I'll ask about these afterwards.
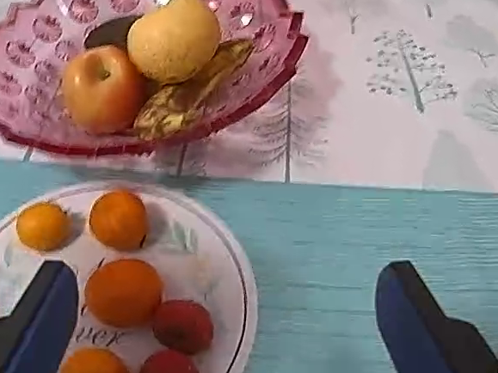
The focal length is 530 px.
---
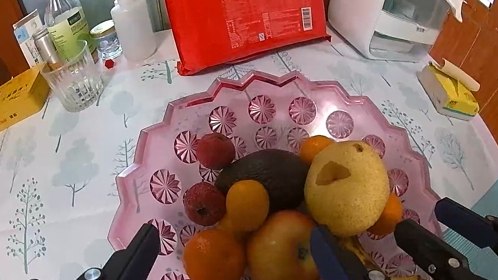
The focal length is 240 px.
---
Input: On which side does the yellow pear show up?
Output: right
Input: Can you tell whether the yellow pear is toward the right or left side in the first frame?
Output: left
